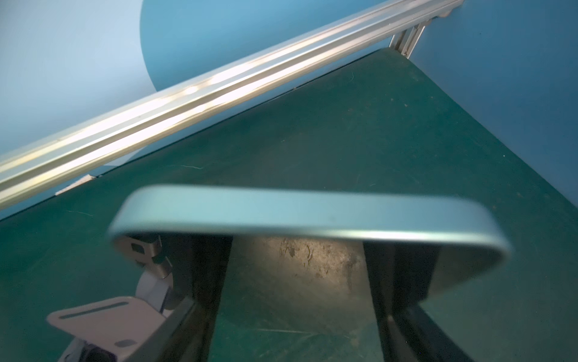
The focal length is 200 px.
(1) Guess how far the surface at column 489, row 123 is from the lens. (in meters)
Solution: approximately 0.302 meters
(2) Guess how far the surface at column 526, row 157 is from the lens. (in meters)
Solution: approximately 0.275 meters
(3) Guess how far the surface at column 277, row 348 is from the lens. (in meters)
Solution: approximately 0.205 meters
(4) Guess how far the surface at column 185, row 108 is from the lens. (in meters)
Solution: approximately 0.215 meters
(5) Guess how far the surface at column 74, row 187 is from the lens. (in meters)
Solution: approximately 0.273 meters
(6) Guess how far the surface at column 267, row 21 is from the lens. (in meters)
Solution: approximately 0.229 meters
